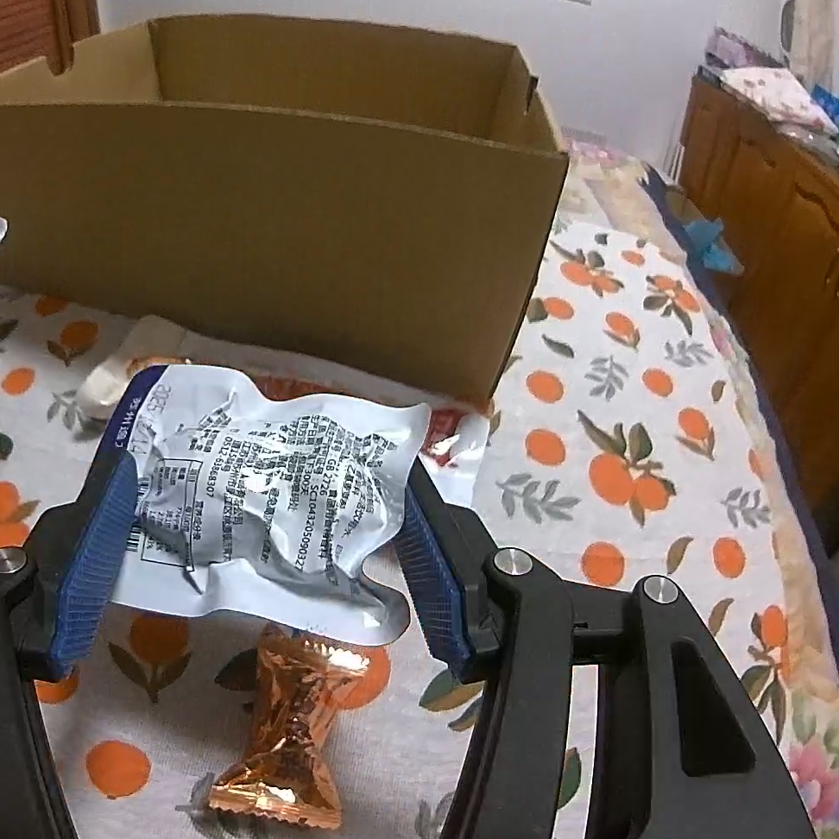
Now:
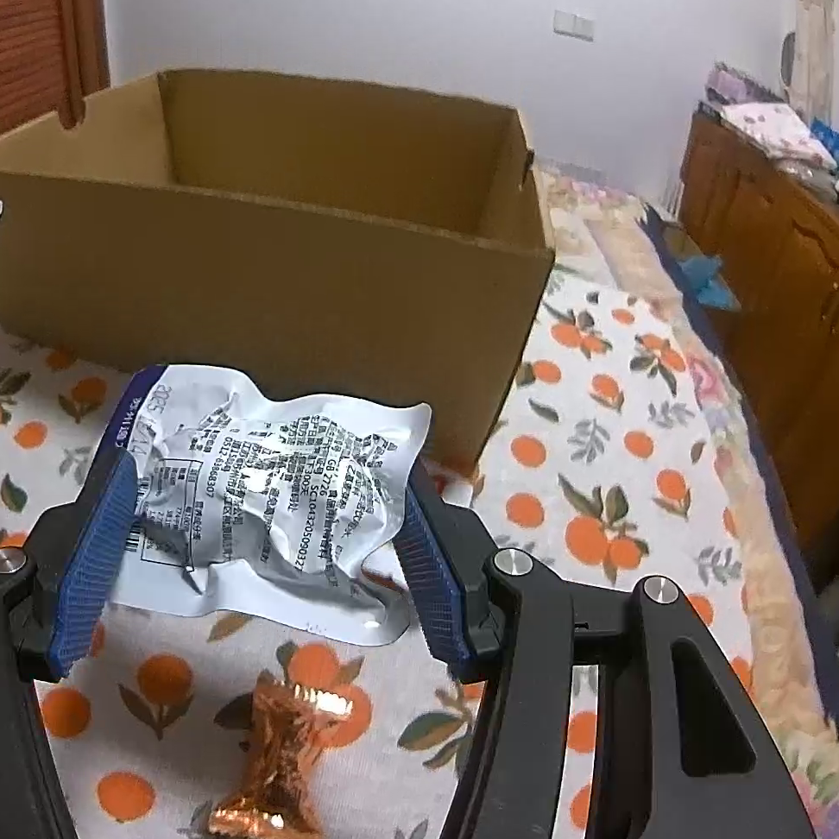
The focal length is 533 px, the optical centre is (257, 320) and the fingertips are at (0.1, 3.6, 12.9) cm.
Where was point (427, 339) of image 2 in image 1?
[436, 257]
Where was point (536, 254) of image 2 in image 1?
[549, 156]
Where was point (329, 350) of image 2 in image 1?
[331, 281]
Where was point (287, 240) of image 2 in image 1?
[284, 152]
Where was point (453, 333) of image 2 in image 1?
[464, 249]
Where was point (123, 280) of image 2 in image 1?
[113, 210]
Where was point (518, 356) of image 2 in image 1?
[530, 285]
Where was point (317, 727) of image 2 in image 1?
[330, 686]
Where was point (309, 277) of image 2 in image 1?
[309, 193]
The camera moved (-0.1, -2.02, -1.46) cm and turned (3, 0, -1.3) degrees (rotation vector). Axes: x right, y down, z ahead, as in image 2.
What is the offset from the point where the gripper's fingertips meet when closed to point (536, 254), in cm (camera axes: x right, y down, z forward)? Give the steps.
Match in image 1: (549, 156)
Lens distortion: too large to triangulate
Depth ≈ 16.8 cm
Right of the camera ≈ 9.8 cm
Down from the camera ≈ -2.3 cm
From the fingertips = (right, down, depth) − fingertips = (9.8, -2.3, 16.8) − (0.1, 3.6, 12.9) = (9.7, -5.9, 3.9) cm
Between the fingers? no
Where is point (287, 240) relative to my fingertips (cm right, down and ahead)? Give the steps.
Match in image 1: (284, 152)
Lens distortion: too large to triangulate
Depth ≈ 20.3 cm
Right of the camera = (x − centre x) × depth ÷ focal length = (287 − 257) × 20.3 ÷ 533 = 1.1 cm
Down from the camera = (y − centre y) × depth ÷ focal length = (240 − 320) × 20.3 ÷ 533 = -3.0 cm
From the fingertips = (right, down, depth) − fingertips = (1.1, -3.0, 20.3) − (0.1, 3.6, 12.9) = (1.0, -6.6, 7.4) cm
Between the fingers? no
